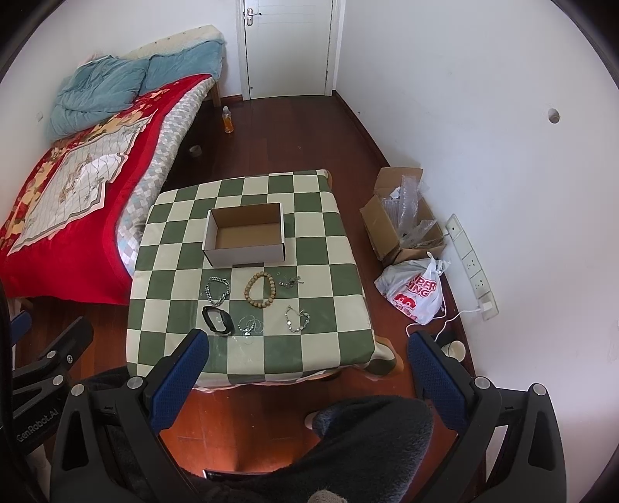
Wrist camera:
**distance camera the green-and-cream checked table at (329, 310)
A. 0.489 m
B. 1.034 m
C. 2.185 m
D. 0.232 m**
A

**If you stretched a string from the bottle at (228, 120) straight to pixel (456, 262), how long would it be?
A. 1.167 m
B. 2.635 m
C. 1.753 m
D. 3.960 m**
C

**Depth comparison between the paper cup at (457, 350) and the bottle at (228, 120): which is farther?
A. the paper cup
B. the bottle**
B

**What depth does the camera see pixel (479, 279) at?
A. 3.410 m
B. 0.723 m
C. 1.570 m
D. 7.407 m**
B

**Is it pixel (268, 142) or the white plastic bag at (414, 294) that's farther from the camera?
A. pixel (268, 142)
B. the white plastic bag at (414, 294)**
A

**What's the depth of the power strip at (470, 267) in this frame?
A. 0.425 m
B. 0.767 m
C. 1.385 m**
B

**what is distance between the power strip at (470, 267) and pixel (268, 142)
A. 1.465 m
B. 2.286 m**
A

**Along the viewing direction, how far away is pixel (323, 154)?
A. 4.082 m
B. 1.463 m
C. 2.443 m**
B

